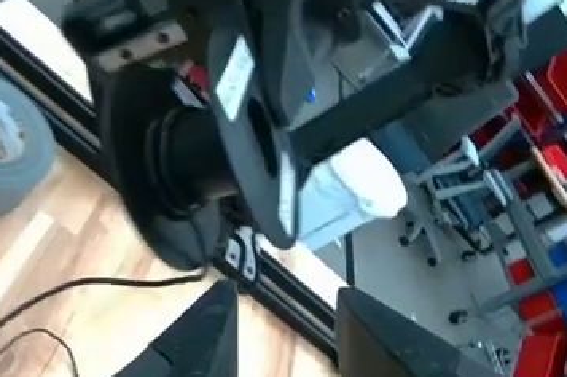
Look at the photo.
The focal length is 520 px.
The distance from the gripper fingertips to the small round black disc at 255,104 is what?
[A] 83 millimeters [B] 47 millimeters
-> [A] 83 millimeters
